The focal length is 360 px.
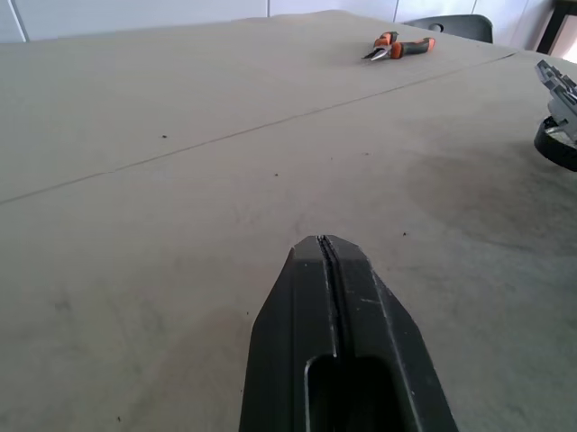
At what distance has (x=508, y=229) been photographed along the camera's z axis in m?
0.18

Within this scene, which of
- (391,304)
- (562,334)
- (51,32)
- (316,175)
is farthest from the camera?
(51,32)

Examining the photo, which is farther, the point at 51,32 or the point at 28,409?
the point at 51,32

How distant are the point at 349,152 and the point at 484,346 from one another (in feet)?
0.50

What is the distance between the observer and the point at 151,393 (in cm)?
11.2

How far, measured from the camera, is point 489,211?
197 mm

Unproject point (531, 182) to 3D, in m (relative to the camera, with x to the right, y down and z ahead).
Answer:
(0.154, -0.021, 0.221)

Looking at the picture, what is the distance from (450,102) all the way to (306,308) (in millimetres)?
332

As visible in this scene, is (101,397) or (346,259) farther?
(101,397)

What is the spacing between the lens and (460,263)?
163 millimetres

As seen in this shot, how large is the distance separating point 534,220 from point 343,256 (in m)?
0.17

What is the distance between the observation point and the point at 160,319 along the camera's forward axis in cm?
13.4

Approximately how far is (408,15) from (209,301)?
0.94m

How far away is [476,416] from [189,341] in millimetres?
98

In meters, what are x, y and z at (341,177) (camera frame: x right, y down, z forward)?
(0.033, -0.023, 0.219)

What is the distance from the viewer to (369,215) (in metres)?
0.19

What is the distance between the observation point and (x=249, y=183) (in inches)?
8.28

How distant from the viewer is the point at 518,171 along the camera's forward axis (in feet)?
0.76

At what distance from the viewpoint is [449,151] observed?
0.25 m

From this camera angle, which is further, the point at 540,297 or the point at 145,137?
the point at 145,137

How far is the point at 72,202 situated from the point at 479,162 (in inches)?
9.98

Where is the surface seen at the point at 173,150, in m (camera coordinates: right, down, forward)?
(-0.077, -0.044, 0.238)

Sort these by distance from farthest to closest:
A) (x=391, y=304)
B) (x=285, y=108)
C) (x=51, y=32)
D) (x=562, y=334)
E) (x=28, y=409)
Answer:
(x=51, y=32)
(x=285, y=108)
(x=562, y=334)
(x=28, y=409)
(x=391, y=304)
